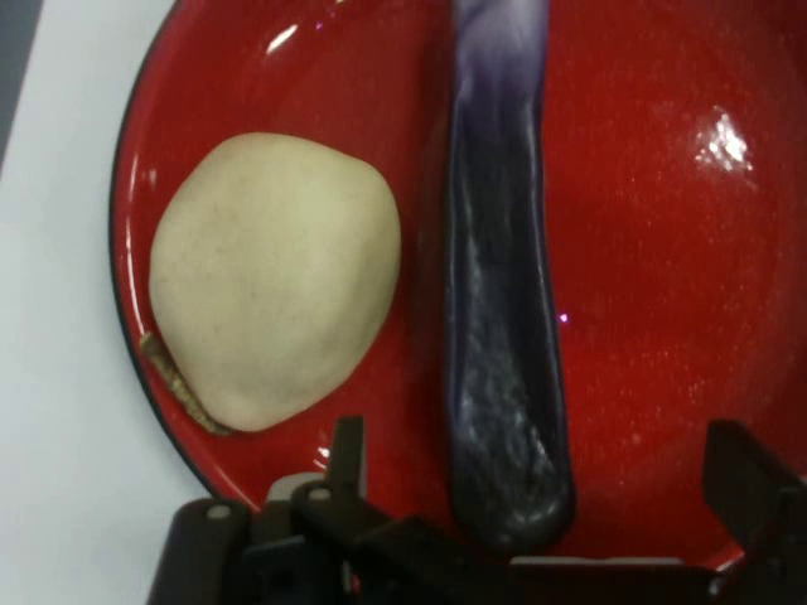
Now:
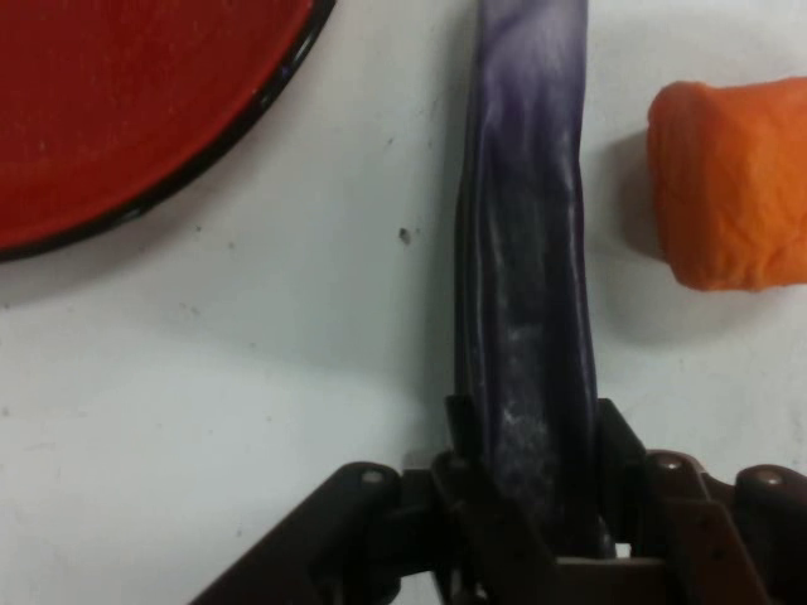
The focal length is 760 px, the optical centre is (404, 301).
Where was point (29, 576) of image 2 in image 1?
out of view
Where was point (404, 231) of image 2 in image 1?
out of view
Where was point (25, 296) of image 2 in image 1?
out of view
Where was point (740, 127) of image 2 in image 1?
out of view
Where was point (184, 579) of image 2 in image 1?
out of view
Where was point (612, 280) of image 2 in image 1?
out of view
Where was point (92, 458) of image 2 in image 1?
out of view
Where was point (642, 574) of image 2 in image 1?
on the gripper
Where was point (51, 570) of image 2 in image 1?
out of view
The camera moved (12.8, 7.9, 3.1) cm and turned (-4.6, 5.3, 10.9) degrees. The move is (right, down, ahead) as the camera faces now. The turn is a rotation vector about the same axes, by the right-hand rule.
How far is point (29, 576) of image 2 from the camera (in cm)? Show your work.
Same point in image 1: out of view, so can't triangulate
Depth by eye ≈ 23.0 cm
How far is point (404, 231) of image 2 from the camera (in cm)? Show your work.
Same point in image 1: out of view, so can't triangulate
Depth by eye ≈ 21.9 cm
